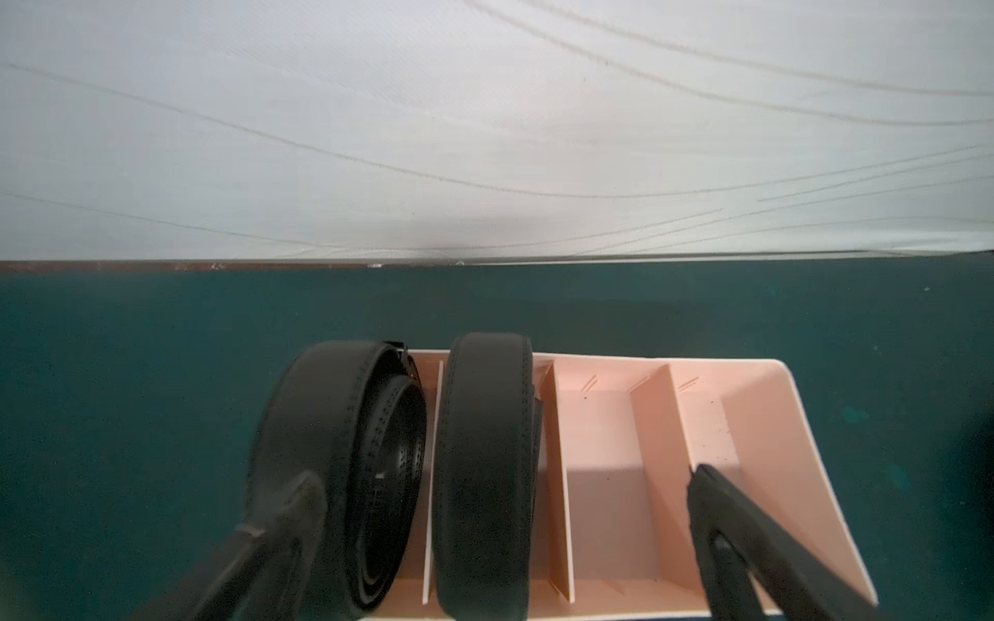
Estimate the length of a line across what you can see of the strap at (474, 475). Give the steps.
Actual size: about 3.6 cm
Endpoints: (434, 473), (535, 480)
Size in pixels = sqrt((535 - 434)^2 + (480 - 473)^2) = 101 px
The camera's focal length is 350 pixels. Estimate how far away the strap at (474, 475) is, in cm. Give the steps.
Distance from the camera = focal length * actual size / size in pixels = 350 * 3.6 / 101 = 12.5 cm
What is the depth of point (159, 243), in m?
0.319
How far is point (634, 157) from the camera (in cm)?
26.4
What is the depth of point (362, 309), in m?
0.301
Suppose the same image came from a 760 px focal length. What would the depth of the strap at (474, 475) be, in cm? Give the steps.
Distance from the camera = focal length * actual size / size in pixels = 760 * 3.6 / 101 = 27.1 cm
